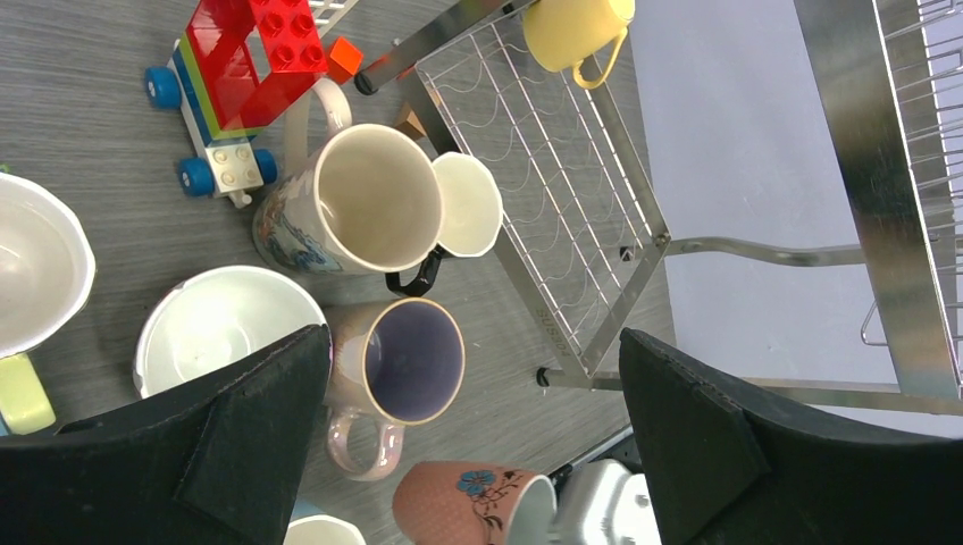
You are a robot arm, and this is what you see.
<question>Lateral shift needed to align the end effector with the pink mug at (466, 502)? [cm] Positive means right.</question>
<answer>-0.8</answer>
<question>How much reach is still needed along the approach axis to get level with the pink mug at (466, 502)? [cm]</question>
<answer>1.1</answer>
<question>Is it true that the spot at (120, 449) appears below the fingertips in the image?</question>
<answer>yes</answer>
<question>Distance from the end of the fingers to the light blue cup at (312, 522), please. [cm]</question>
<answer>21.1</answer>
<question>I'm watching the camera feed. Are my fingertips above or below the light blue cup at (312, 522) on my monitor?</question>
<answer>above</answer>
